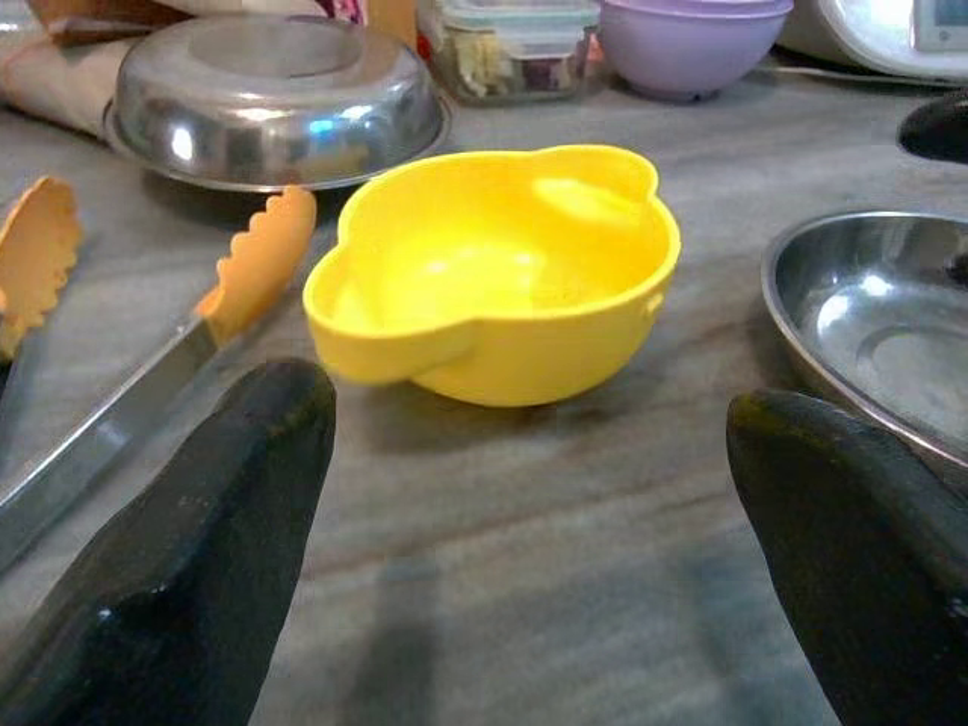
### Determine the physical width of the yellow bowl seen at <499, 273>.
1) 10.2cm
2) 3.6cm
3) 6.0cm
4) 17.1cm
1

### How much distance separates the camera from the yellow bowl seen at <499, 273>?
1) 46.7cm
2) 17.0cm
3) 23.8cm
4) 33.4cm
3

